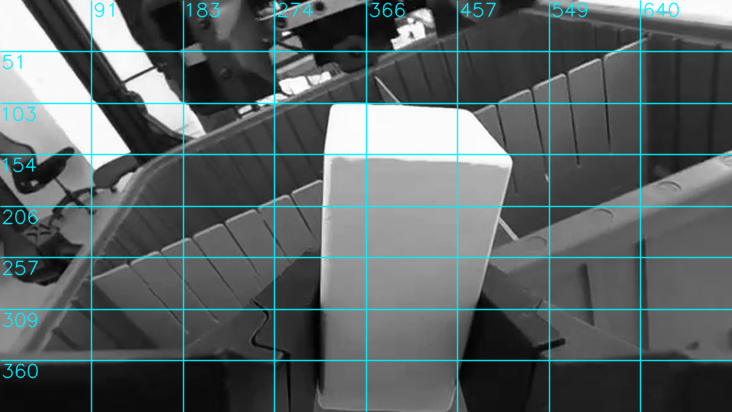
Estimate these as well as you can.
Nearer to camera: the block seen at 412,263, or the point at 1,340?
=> block seen at 412,263
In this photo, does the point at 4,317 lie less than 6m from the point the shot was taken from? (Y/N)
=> Y.
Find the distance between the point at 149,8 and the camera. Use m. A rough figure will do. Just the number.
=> 0.20
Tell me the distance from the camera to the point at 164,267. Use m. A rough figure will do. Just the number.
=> 0.37
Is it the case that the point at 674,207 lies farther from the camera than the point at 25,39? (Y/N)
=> N.
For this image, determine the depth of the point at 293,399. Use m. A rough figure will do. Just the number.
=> 0.07
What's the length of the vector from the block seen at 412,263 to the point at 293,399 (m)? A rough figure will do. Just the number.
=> 0.03
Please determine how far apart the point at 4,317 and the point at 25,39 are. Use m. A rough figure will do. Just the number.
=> 2.26
